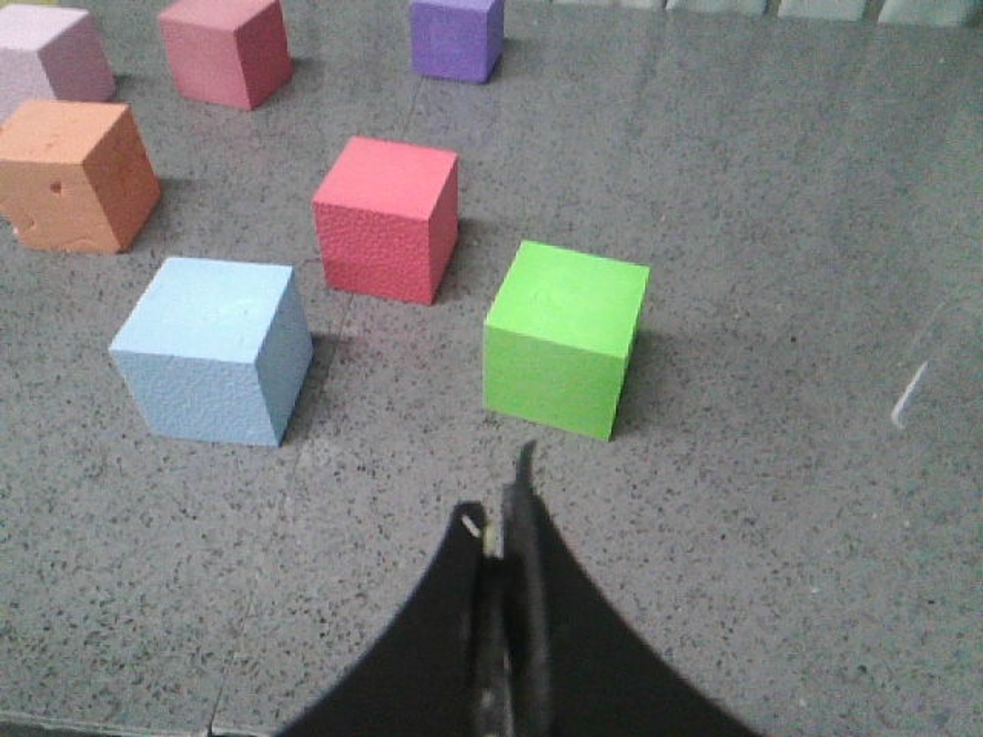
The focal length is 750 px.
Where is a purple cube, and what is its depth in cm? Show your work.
Pixel: (458, 34)
Opposite edges: (412, 41), (503, 41)
Span in pixels = 503 - 412 = 91 px
Actual span ~ 7.0 cm
Distance = focal length * actual span / span in pixels = 750 * 7.0 / 91 = 57.7 cm
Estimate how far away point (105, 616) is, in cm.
29.0
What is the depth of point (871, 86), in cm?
59.0
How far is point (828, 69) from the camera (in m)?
0.607
